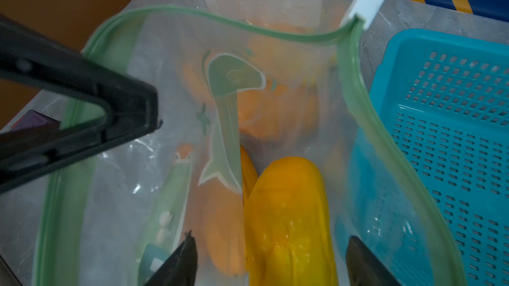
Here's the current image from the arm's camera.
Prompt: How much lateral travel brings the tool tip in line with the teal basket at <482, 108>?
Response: right by 27.6 cm

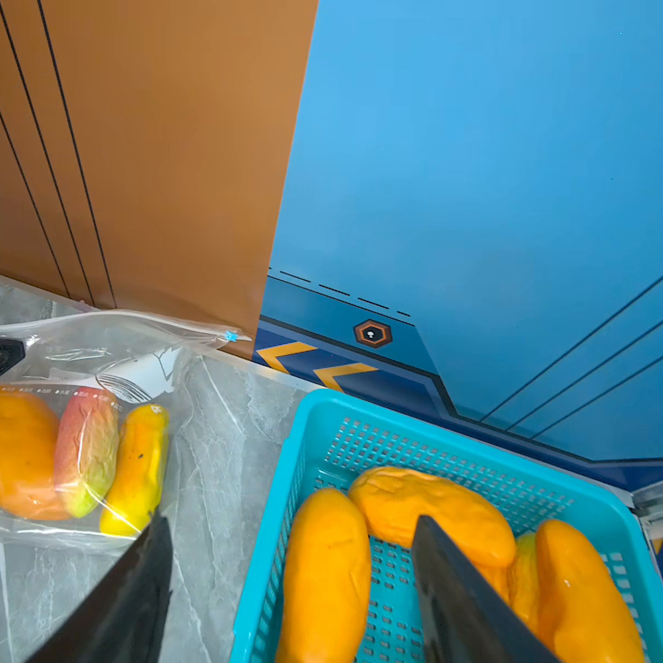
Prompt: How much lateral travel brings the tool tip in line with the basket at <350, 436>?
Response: right by 5.9 cm

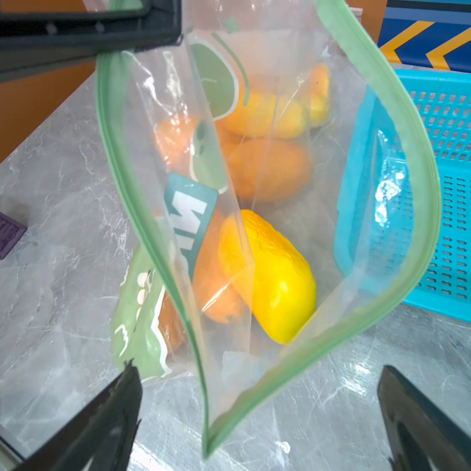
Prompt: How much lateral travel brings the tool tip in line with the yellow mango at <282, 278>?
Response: right by 1.8 cm

